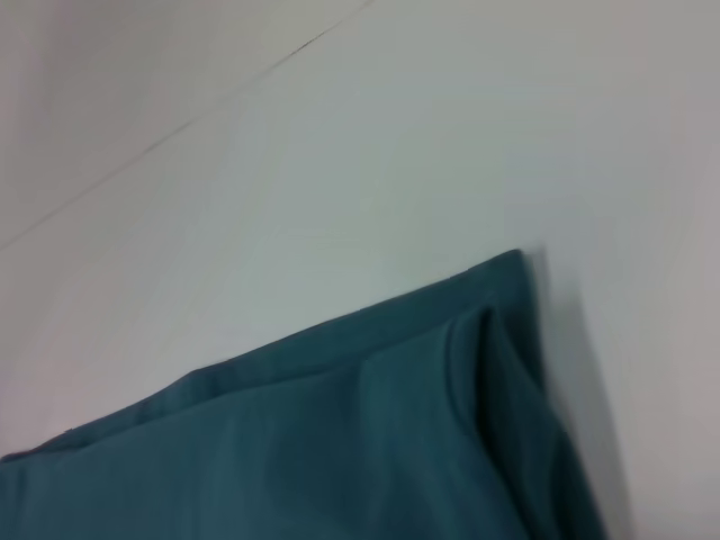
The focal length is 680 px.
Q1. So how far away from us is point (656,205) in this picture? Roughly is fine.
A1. ~22 centimeters

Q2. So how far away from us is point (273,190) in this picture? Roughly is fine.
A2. ~36 centimeters

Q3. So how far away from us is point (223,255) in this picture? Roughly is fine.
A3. ~37 centimeters

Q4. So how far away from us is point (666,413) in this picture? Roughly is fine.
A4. ~19 centimeters

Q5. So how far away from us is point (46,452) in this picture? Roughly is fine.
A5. ~40 centimeters

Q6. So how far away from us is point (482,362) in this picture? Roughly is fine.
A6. ~22 centimeters

